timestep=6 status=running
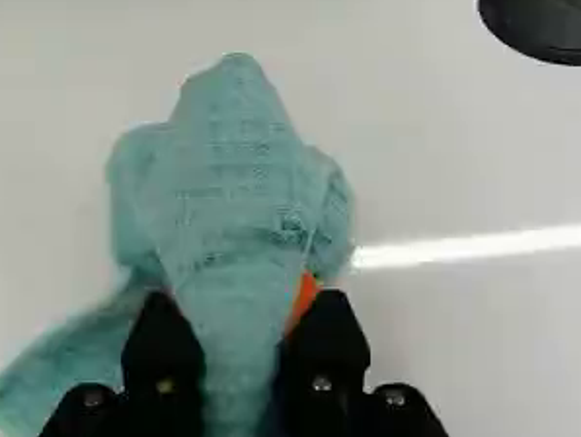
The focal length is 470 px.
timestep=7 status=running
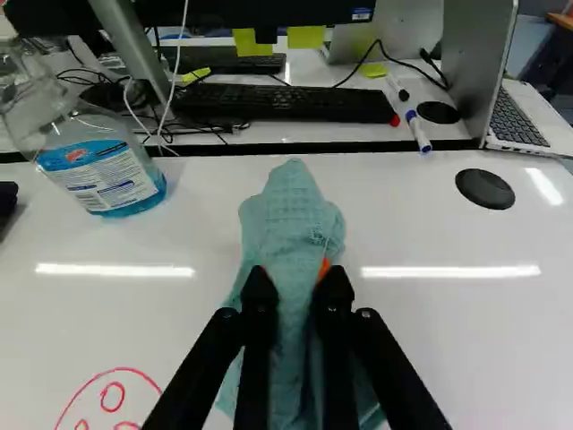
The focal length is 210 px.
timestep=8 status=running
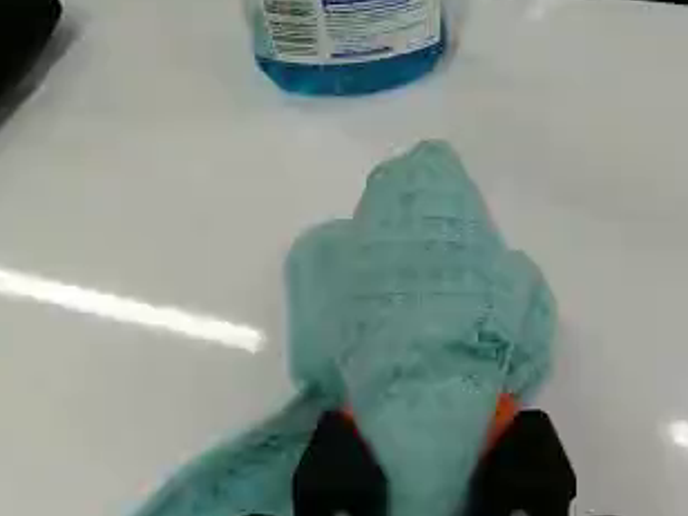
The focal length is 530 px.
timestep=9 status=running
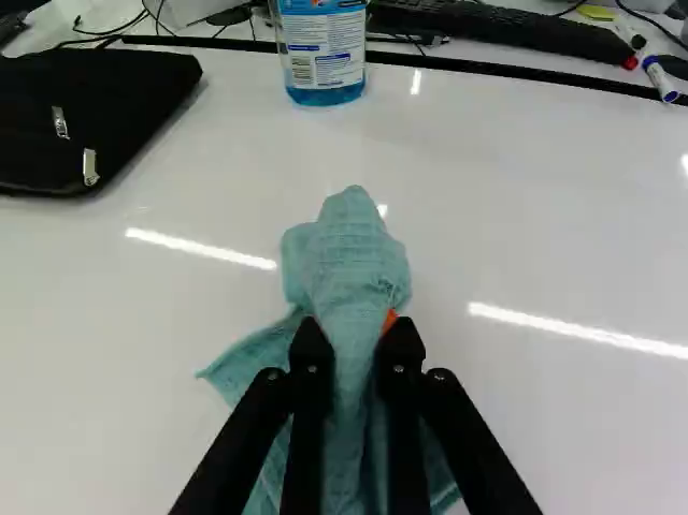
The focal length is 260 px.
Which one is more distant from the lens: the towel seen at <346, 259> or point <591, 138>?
point <591, 138>
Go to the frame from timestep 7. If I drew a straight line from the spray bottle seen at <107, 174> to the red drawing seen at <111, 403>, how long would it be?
roughly 0.249 metres
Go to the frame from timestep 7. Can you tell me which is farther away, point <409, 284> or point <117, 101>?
point <117, 101>
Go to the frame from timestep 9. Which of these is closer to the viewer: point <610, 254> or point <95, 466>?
point <95, 466>
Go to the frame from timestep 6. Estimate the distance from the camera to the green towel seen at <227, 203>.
roughly 0.160 metres
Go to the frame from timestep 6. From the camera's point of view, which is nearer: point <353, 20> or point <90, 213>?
point <90, 213>
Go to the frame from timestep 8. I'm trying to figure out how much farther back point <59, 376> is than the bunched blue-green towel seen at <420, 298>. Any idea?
roughly 0.072 metres
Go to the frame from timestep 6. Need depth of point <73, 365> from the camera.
roughly 0.170 metres
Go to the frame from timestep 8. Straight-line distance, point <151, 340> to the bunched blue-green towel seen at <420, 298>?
roughly 0.132 metres
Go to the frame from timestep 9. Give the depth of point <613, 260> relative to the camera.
roughly 0.233 metres
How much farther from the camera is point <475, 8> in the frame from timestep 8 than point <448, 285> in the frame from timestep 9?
0.139 metres
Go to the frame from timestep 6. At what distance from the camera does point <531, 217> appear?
roughly 0.241 metres
